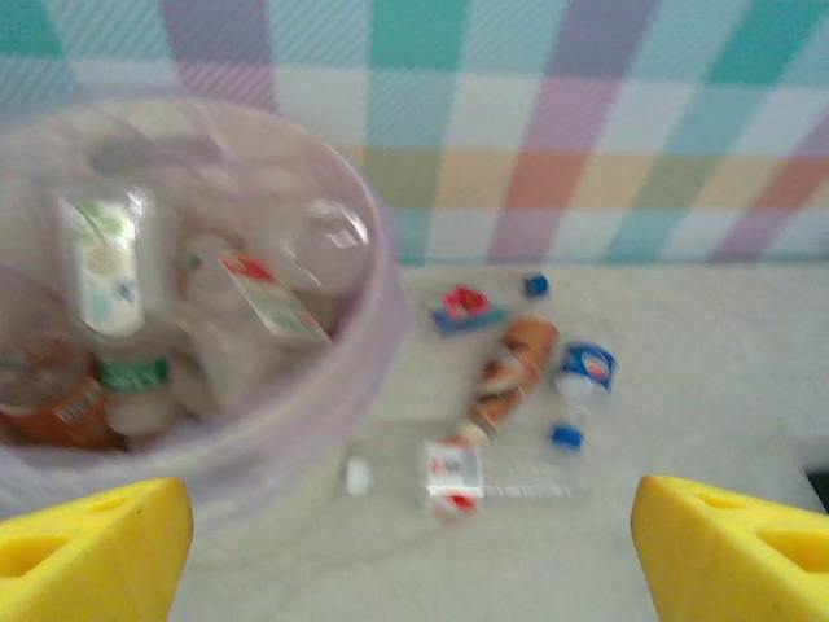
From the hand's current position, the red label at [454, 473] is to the right.
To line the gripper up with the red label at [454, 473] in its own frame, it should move 4.2 centimetres right and 25.7 centimetres down.
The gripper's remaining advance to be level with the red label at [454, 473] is 27.8 centimetres.
